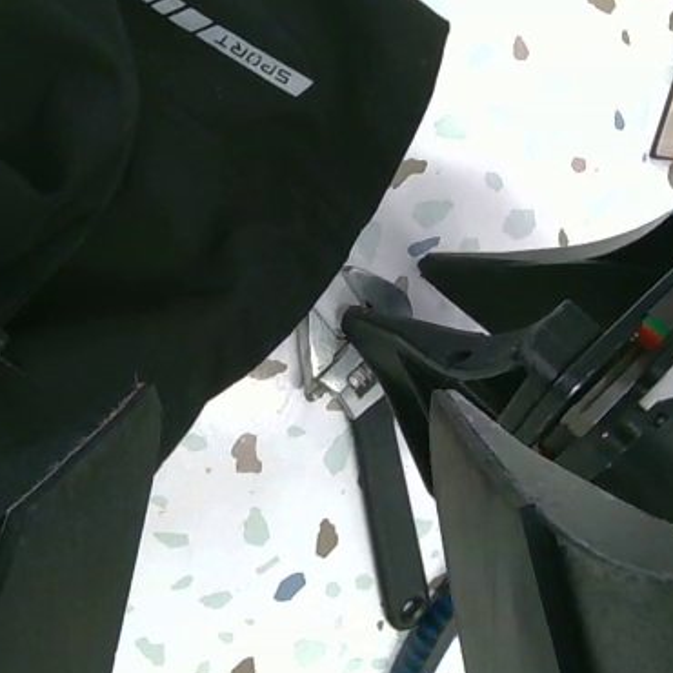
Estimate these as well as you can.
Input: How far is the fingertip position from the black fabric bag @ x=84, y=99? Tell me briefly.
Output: That's about 86 mm.
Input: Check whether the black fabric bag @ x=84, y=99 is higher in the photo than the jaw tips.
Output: Yes.
